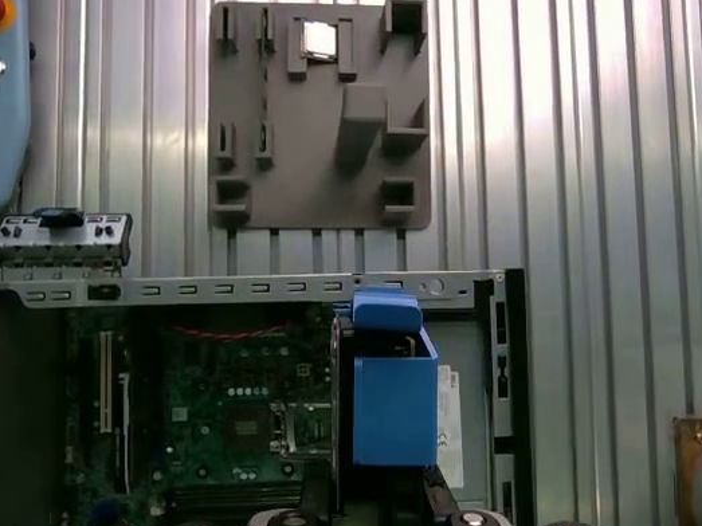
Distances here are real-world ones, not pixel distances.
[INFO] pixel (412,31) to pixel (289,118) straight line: 5.8 inches
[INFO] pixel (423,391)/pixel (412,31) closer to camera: pixel (423,391)
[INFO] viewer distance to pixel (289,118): 19.6 inches
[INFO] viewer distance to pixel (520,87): 20.6 inches
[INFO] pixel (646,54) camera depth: 21.0 inches
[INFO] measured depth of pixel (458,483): 13.3 inches
